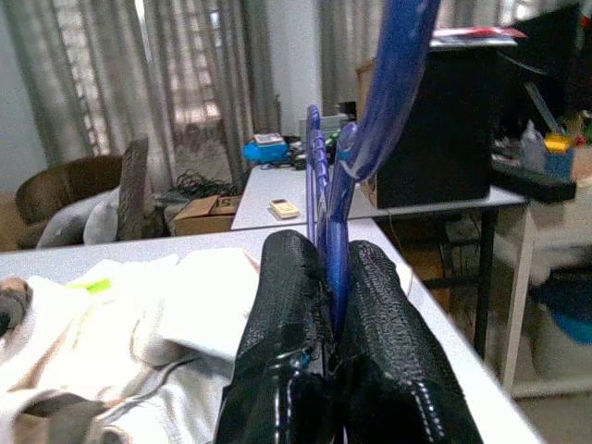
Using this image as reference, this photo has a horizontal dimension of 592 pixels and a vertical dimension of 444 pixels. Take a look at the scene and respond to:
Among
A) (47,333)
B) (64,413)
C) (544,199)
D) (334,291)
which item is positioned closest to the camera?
(334,291)

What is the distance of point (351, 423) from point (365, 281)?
26 millimetres

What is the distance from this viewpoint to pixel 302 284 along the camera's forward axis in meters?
0.072

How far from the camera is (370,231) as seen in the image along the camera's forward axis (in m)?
0.805

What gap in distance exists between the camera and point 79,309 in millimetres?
486

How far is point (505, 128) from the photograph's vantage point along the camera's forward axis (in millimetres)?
1060

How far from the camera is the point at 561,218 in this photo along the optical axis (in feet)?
3.064

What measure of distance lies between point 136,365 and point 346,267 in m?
0.389

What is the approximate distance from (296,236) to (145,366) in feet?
1.256

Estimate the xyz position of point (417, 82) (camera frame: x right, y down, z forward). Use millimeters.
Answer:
(18, -20, 54)

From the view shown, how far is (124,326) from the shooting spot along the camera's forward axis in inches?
17.52

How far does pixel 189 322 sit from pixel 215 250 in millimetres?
147

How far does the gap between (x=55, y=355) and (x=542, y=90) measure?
4.077ft

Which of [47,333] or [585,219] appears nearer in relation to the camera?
[47,333]

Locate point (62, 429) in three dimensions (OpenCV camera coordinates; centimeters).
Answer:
(-17.7, 16.2, 28.6)

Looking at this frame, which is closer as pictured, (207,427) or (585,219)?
(207,427)

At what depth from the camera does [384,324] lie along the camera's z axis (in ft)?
0.210

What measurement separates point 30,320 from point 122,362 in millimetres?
144

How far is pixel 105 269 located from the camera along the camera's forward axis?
662 millimetres

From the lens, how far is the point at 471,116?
872 millimetres

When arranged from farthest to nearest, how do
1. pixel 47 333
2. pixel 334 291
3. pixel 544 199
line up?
pixel 544 199 > pixel 47 333 > pixel 334 291

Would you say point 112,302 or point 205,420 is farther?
point 112,302

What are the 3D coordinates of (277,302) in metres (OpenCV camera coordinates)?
(-0.003, 0.015, 0.068)
